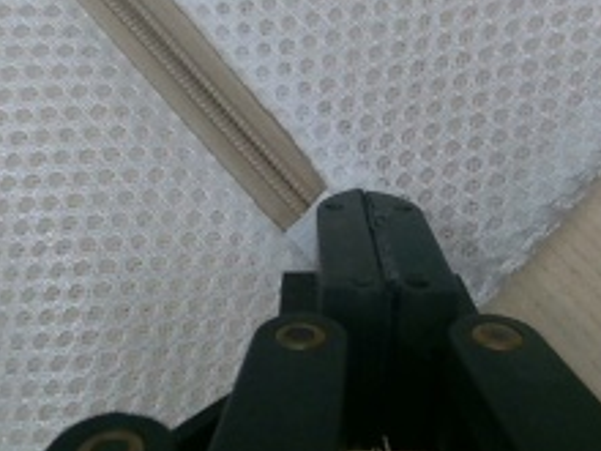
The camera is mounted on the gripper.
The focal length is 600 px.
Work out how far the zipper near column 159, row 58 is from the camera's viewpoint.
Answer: approximately 12.0 centimetres
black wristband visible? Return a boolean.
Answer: false
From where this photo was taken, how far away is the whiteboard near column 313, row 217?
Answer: can't see any whiteboard
